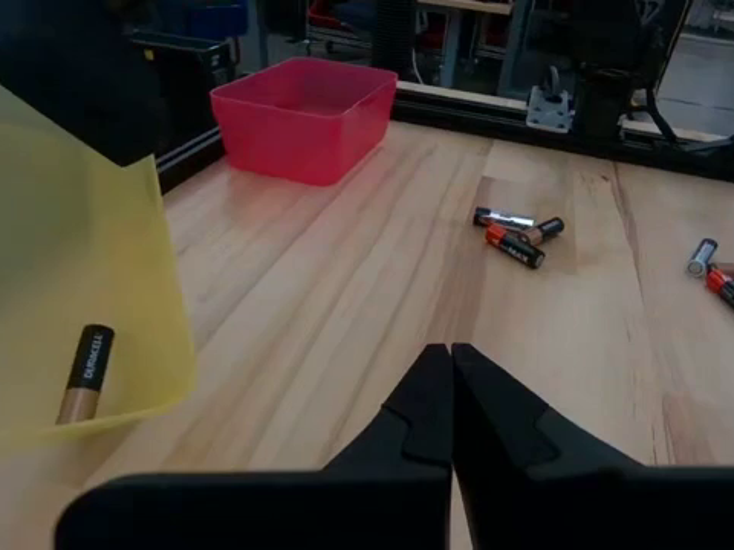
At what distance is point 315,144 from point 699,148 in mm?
433

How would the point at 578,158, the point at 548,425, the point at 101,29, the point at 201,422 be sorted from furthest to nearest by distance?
the point at 578,158
the point at 201,422
the point at 101,29
the point at 548,425

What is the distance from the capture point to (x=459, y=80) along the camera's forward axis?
121.41 inches

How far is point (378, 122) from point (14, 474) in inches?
16.54

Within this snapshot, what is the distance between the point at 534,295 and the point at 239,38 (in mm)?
3360

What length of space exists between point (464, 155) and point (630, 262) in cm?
22.9

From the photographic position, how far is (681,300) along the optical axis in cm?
34.1

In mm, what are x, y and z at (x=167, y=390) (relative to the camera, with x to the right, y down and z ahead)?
(-100, 58, 257)

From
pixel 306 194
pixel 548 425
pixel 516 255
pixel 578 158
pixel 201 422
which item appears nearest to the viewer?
pixel 548 425

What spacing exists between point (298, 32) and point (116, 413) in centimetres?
398.9

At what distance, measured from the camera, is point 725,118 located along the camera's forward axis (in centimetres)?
316.8

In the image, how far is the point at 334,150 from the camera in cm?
43.7

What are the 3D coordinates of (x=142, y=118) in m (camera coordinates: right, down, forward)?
(-0.081, -0.057, 0.186)

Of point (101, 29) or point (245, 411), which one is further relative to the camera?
point (245, 411)

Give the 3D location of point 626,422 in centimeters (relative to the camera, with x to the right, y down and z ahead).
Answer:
(13.7, 7.8, 25.0)

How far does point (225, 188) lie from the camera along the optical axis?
0.443 meters

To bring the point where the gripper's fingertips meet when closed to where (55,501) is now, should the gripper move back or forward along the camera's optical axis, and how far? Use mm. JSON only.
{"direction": "forward", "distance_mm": 100}

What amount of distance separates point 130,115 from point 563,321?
0.872ft

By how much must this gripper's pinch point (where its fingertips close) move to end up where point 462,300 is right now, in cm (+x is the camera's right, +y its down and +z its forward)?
(4.6, -0.3, 22.1)

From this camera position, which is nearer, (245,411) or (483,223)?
(245,411)

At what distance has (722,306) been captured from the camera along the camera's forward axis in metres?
0.336

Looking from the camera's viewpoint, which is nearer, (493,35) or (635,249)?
(635,249)

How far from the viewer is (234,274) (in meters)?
0.340

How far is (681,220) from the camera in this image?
44.3 cm

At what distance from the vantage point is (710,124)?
3.079m

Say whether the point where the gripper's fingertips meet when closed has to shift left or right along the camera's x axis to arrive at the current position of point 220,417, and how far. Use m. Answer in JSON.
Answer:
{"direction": "left", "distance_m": 0.089}

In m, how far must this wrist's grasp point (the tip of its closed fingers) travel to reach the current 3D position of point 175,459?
0.169
